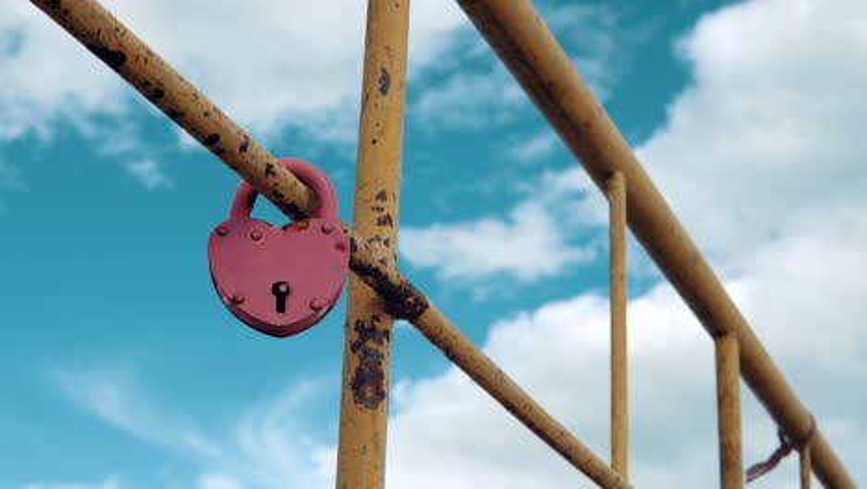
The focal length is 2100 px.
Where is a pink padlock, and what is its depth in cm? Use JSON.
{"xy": [280, 260], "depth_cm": 116.9}
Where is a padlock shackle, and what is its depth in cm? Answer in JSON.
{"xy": [304, 176], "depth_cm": 121.2}
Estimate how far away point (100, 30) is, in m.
1.055
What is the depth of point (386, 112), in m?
1.373
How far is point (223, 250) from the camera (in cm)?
117.0
